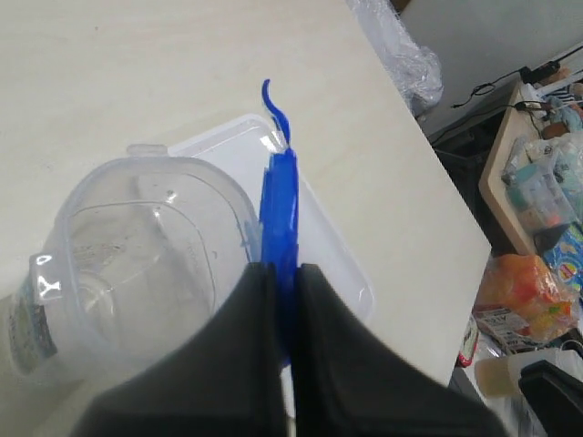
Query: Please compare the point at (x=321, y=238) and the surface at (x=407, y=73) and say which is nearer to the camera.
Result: The point at (x=321, y=238).
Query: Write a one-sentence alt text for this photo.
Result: A dark gripper holds a blue strip over a pale table, next to a clear plastic container and a flat white item.
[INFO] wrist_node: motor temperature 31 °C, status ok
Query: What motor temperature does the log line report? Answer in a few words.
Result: 31 °C
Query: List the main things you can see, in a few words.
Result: Clear plastic container, white tray-like item, blue strip, dark gripper, table, plastic bags
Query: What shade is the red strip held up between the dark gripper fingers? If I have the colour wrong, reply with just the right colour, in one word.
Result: Blue
